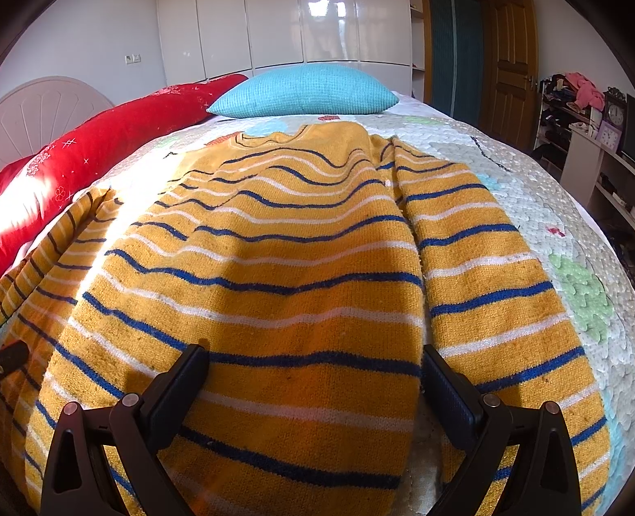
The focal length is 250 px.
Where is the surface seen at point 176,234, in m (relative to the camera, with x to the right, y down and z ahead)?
(-0.107, -0.019, 0.169)

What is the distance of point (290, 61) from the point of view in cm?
154.7

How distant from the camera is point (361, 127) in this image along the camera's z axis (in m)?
0.340

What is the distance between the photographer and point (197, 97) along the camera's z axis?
69.4 cm

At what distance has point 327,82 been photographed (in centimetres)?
47.7

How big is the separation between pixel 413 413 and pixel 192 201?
0.749 feet

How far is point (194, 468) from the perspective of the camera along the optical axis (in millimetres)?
62

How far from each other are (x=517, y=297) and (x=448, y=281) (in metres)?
0.041

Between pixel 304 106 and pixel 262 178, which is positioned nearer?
pixel 262 178

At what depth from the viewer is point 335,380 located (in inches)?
3.37

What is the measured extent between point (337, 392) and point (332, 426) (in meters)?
0.013

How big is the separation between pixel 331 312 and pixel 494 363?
81 millimetres

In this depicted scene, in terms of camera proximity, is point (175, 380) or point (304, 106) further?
point (304, 106)

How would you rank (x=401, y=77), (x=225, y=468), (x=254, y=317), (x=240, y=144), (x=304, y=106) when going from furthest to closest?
1. (x=401, y=77)
2. (x=304, y=106)
3. (x=240, y=144)
4. (x=254, y=317)
5. (x=225, y=468)

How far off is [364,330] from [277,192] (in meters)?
0.146

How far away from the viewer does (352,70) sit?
0.513 m

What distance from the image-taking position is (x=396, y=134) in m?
0.363

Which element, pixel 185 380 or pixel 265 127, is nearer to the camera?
pixel 185 380

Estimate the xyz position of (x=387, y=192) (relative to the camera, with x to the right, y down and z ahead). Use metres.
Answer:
(0.052, -0.049, 0.177)

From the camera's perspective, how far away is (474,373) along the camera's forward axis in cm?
8.7

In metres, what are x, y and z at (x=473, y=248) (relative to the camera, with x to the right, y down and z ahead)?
(0.093, -0.007, 0.128)

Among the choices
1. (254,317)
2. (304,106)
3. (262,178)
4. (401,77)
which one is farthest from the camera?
(401,77)

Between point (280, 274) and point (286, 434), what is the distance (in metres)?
0.086
